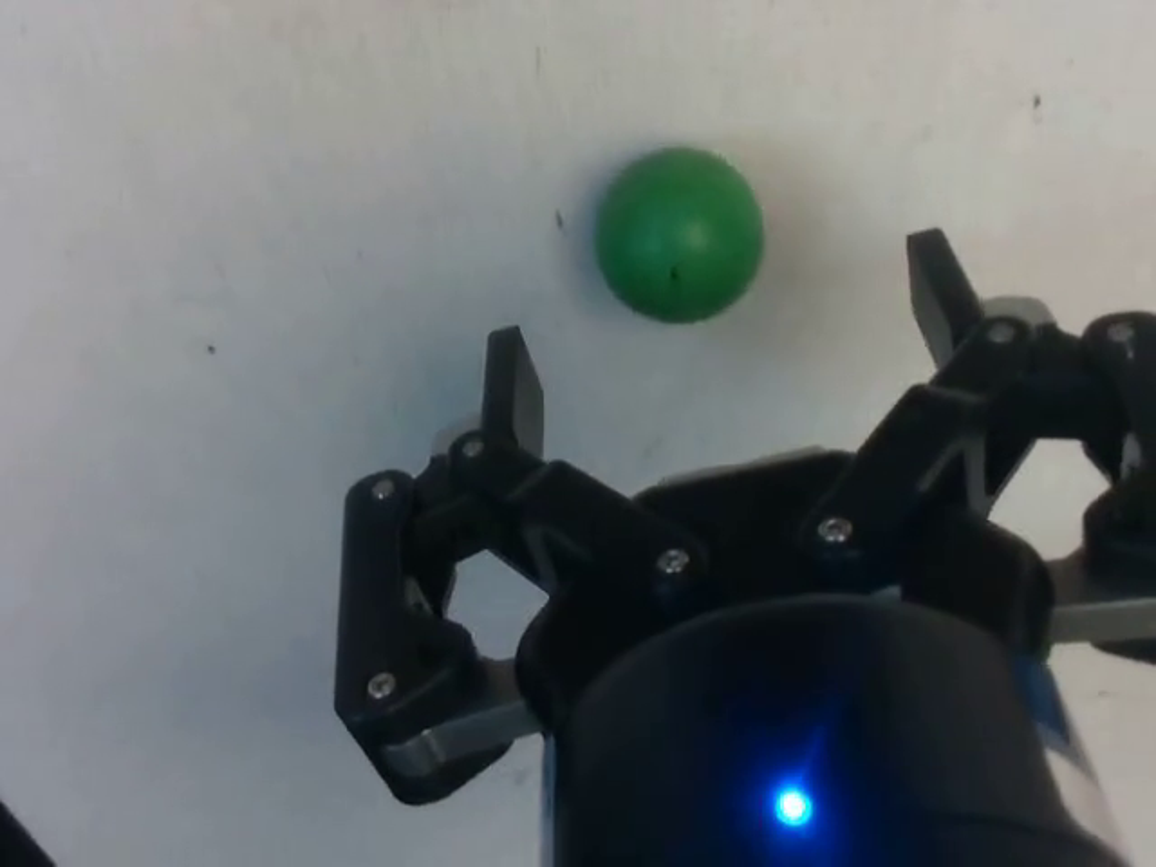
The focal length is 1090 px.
Question: What's the depth to the ball at pixel [680, 217]? Tell me briefly.
Answer: The distance from the camera to the ball at pixel [680, 217] is 0.27 m.

Question: will need to grip the ball at pixel [680, 217], how wide is it
Tell me briefly.
Answer: A gripper closing on the ball at pixel [680, 217] needs an opening of about 0.04 m.

